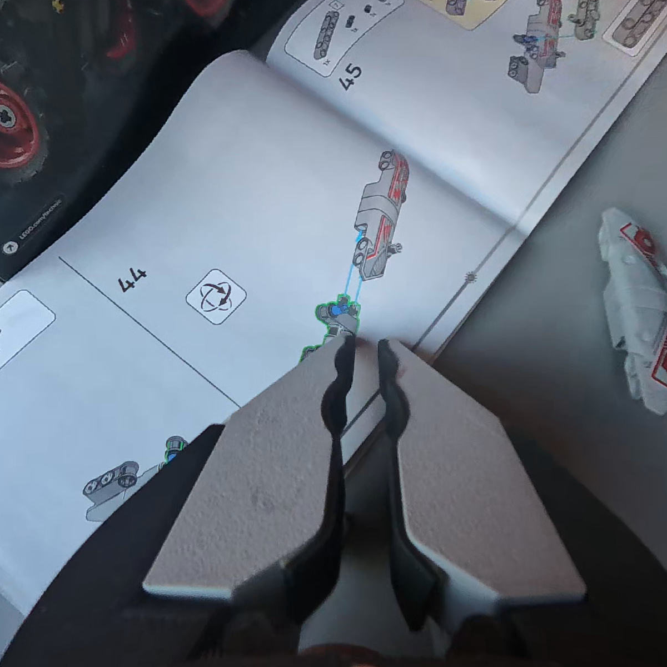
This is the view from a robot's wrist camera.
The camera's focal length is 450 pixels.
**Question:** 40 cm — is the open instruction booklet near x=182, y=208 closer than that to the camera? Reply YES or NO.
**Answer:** YES

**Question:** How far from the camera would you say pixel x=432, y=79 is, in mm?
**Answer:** 186 mm

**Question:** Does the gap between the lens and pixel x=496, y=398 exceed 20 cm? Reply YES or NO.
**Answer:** NO

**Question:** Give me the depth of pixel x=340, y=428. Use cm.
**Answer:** 10.9 cm

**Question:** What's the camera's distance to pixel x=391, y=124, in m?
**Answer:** 0.180 m

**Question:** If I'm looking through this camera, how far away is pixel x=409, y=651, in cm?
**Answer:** 12.2 cm

